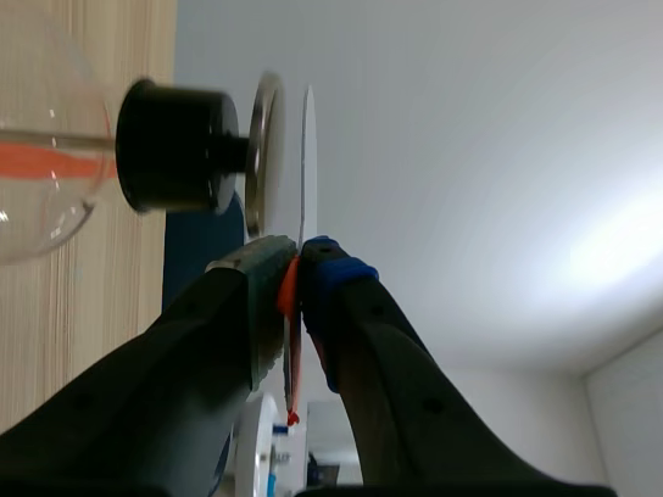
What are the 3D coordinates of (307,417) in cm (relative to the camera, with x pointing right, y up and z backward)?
(-13.0, -93.9, -266.4)

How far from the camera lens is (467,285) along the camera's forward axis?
6.215ft

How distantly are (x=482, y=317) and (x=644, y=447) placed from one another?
1011 mm

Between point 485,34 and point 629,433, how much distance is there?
7.216 ft

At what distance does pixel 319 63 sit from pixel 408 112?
0.257m

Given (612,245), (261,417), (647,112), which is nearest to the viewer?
(647,112)

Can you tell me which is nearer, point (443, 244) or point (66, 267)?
point (66, 267)

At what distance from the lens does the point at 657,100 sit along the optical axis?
1105mm

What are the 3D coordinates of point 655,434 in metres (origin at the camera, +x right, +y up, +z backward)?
(1.477, -0.849, -2.119)

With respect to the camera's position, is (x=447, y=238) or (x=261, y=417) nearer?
(x=447, y=238)

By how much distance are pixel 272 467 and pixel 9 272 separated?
2422mm

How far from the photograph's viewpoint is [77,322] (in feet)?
1.130

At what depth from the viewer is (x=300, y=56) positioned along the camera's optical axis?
41.47 inches

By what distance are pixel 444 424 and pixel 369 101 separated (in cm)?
115.6

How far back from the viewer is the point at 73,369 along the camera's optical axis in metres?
0.344

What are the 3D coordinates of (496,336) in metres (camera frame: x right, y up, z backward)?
(0.804, -0.429, -2.299)

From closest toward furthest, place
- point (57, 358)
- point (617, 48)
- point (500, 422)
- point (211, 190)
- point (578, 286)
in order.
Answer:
point (211, 190) < point (57, 358) < point (617, 48) < point (578, 286) < point (500, 422)

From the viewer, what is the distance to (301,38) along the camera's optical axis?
1.014m

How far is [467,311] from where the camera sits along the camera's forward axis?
6.853ft

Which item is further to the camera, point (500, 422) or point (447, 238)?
point (500, 422)

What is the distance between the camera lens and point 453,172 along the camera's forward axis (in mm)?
1349

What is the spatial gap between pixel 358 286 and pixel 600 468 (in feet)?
9.752

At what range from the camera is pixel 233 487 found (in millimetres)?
2271
